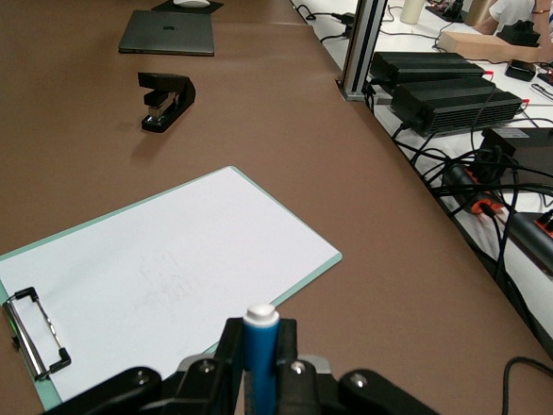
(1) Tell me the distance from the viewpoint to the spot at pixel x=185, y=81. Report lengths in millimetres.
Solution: 635mm
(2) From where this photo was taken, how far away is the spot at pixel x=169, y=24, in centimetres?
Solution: 98.4cm
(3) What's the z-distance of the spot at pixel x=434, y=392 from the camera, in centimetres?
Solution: 31.7cm
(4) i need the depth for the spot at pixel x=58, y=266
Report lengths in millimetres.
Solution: 378mm
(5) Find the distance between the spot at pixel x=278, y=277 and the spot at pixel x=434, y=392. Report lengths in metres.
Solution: 0.182m
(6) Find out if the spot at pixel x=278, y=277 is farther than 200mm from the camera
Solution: yes
